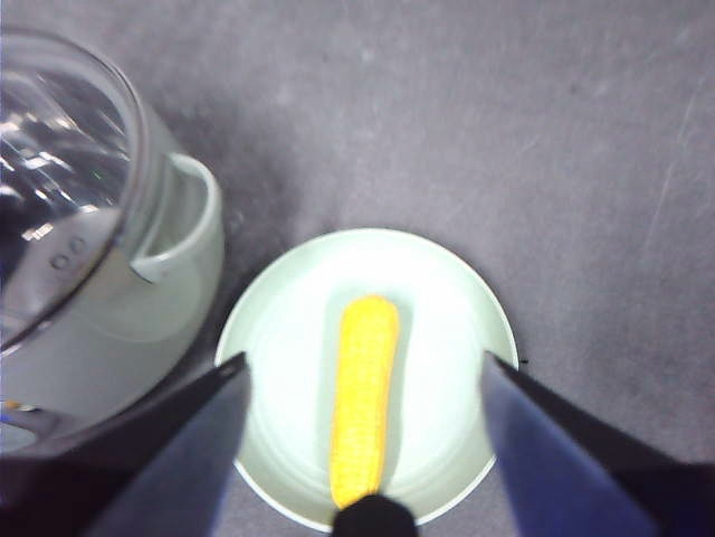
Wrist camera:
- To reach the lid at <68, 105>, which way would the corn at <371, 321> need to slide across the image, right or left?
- Left
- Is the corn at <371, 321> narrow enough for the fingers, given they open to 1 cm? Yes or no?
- No
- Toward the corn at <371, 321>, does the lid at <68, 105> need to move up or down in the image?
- Down
